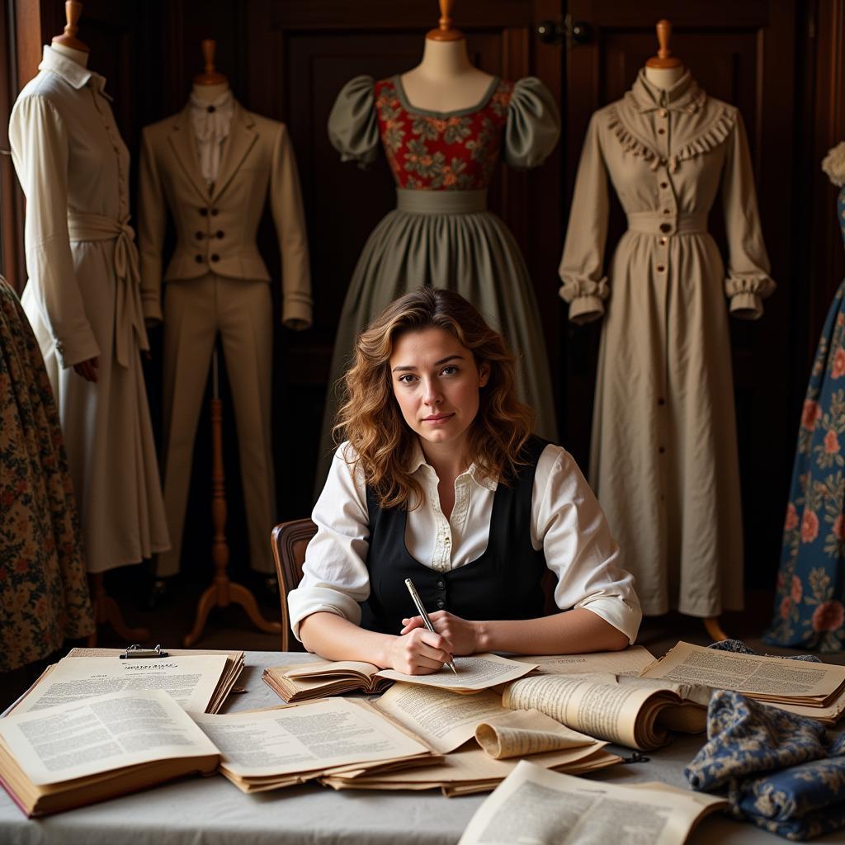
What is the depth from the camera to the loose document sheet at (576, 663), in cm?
161.4
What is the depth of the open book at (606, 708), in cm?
133.3
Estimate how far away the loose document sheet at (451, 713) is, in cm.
139.2
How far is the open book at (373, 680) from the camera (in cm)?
150.0
